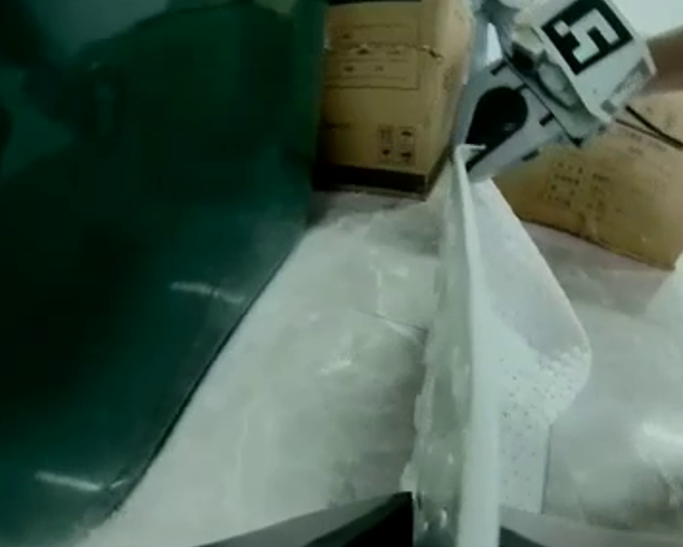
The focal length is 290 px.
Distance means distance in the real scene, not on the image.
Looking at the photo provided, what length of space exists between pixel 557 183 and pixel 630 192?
0.184 m

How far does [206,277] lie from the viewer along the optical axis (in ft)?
1.197

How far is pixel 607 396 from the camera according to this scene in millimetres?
273

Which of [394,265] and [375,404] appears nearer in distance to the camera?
[375,404]

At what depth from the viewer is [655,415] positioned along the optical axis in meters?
0.228

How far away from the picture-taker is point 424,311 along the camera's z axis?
44.7 centimetres

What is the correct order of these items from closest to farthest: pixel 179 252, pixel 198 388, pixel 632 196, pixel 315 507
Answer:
pixel 315 507 < pixel 179 252 < pixel 198 388 < pixel 632 196

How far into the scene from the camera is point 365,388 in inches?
13.79

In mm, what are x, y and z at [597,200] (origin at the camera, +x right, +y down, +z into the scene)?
(601, -218, 547)

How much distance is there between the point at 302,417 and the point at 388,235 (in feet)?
1.447

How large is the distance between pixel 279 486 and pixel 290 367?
16.1 centimetres

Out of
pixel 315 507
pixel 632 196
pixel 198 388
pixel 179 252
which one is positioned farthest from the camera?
pixel 632 196

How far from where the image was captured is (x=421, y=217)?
70.9cm

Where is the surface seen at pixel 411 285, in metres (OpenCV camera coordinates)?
(0.122, 0.018, 0.504)

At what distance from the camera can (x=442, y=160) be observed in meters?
0.888

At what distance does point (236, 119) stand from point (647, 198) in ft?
2.744

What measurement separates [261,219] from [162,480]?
383 millimetres

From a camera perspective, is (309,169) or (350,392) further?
(309,169)

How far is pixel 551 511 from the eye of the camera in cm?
18.4

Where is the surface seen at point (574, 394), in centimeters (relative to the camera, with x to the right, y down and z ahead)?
(30.8, 15.1, 28.0)

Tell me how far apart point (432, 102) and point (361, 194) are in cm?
30.9

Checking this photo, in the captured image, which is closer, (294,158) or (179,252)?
(179,252)

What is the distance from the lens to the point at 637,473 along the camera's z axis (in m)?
0.179
